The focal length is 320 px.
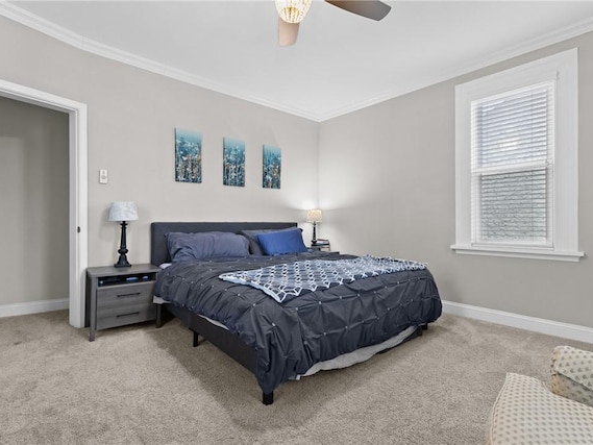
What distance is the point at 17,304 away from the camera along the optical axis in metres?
3.54

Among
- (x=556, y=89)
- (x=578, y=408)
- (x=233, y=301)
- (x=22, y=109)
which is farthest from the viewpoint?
(x=22, y=109)

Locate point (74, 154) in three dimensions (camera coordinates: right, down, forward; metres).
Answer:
(-2.18, -0.66, 3.18)

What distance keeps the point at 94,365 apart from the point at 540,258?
3.96 m

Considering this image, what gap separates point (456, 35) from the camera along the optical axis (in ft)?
10.0

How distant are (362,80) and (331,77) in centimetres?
39

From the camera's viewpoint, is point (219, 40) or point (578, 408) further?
point (219, 40)

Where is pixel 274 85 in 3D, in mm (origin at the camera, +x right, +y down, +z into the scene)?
(-283, -1779, 4216)

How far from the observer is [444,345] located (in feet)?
9.09

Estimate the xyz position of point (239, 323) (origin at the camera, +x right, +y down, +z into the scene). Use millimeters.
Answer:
(-335, 593, 1896)

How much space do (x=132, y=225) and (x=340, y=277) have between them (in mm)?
2454

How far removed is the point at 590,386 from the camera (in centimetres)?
107

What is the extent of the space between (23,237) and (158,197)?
1.54m

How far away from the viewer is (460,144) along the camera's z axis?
3656mm

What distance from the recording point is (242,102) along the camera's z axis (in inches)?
176

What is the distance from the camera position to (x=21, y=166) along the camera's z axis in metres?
3.61

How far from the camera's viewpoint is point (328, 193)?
17.2ft

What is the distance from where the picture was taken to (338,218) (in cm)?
509

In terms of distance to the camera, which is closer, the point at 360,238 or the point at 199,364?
the point at 199,364

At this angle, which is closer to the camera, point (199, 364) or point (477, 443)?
point (477, 443)

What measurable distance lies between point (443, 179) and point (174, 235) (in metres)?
3.17

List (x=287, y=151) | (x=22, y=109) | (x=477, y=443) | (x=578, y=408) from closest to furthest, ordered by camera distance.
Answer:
1. (x=578, y=408)
2. (x=477, y=443)
3. (x=22, y=109)
4. (x=287, y=151)

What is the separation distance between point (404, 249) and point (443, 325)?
1.15 meters
